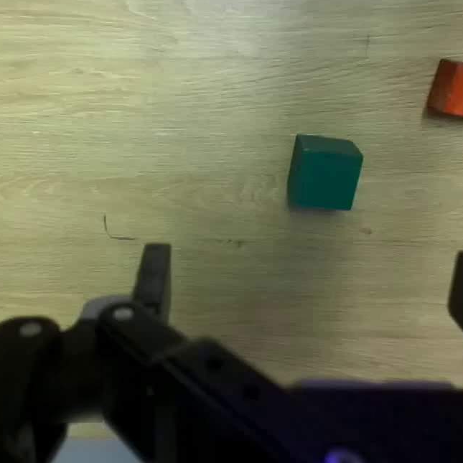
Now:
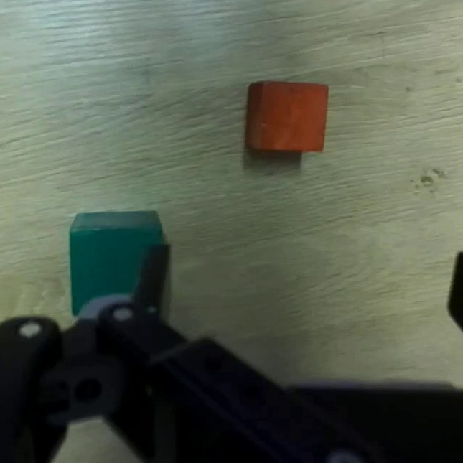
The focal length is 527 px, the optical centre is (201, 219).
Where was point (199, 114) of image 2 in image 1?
[397, 75]
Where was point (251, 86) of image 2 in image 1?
[442, 60]
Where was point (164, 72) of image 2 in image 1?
[380, 42]
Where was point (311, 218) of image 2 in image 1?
[461, 162]
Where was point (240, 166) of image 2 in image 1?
[418, 117]
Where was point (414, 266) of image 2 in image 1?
out of view
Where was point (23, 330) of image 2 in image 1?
on the gripper
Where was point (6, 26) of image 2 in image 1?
out of view
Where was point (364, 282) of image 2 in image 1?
out of view
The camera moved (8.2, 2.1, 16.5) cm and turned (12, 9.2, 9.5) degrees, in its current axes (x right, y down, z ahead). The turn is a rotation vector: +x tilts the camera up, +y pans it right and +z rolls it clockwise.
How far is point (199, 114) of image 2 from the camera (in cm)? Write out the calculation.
In image 1: (397, 75)
Lens distortion: small
Without the rotation = (397, 75) rotated by (-12, -9.2, -9.5) degrees = (285, 171)
Parallax in x = 285 - 199 = 86 px
Pixels from centre = 285 - 201 = 84 px
Depth = (focal length × move right - pixels from centre × move ahead) / parallax = (527 × 8.2 - 84 × 16.5) / 86 = (4321.4 - 1386) / 86 = 2935.4 / 86 = 34.1 cm
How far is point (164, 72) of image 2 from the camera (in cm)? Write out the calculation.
In image 1: (380, 42)
Lens distortion: small
Without the rotation = (380, 42) rotated by (-12, -9.2, -9.5) degrees = (264, 144)
Parallax in x = 264 - 164 = 100 px
Pixels from centre = 264 - 201 = 63 px
Depth = (focal length × move right - pixels from centre × move ahead) / parallax = (527 × 8.2 - 63 × 16.5) / 100 = (4321.4 - 1039.5) / 100 = 3281.9 / 100 = 32.8 cm
